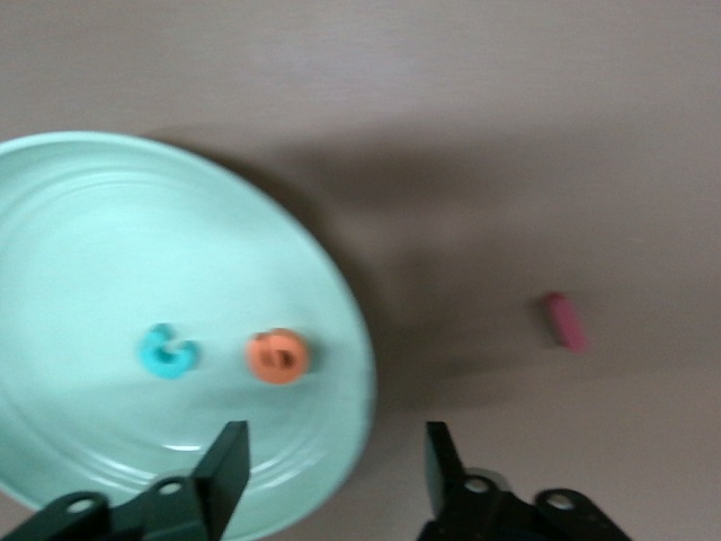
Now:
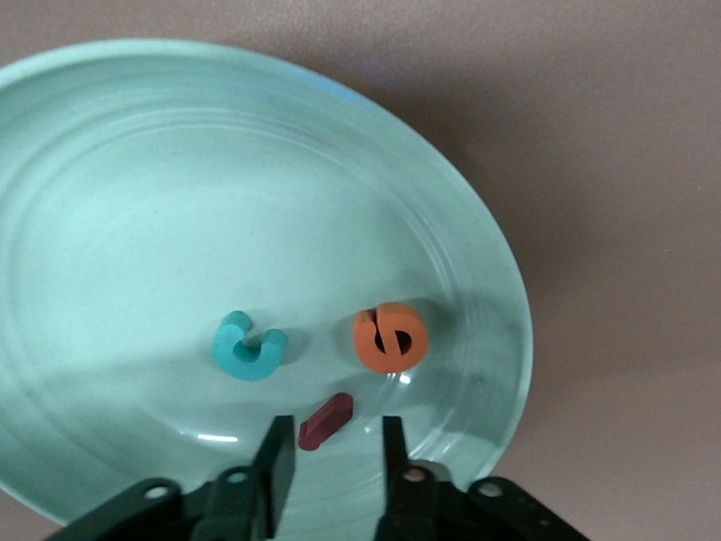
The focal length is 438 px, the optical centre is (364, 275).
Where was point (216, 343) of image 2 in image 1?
[141, 345]
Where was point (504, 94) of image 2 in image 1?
[359, 182]
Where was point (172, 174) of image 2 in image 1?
[119, 217]
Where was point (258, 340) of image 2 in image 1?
[174, 347]
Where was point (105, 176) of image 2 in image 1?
[71, 214]
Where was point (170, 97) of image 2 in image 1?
[119, 166]
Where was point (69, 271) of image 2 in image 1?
[36, 280]
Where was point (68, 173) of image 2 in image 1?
[44, 209]
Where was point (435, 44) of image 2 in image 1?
[309, 145]
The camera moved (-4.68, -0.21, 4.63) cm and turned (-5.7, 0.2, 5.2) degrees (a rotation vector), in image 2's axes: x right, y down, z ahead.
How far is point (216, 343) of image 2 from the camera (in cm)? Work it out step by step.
Same point in image 1: (141, 345)
Lens distortion: small
Without the rotation = (141, 345) rotated by (5.7, -0.2, -5.2) degrees = (147, 321)
Parallax in x = 147 − 216 = -69 px
Pixels from centre = 147 − 364 = -217 px
Depth = (focal length × move right − pixels from centre × move ahead) / parallax = (438 × (-4.68) − (-217) × 4.63) / (-69) = (-2049.84 − (-1004.71)) / (-69) = -1045.13 / (-69) = 15.1 cm
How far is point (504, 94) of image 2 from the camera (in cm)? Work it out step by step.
Same point in image 1: (359, 182)
Lens distortion: small
Without the rotation = (359, 182) rotated by (5.7, -0.2, -5.2) degrees = (347, 136)
Parallax in x = 347 − 504 = -157 px
Pixels from centre = 347 − 364 = -17 px
Depth = (focal length × move right − pixels from centre × move ahead) / parallax = (438 × (-4.68) − (-17) × 4.63) / (-157) = (-2049.84 − (-78.71)) / (-157) = -1971.13 / (-157) = 12.6 cm
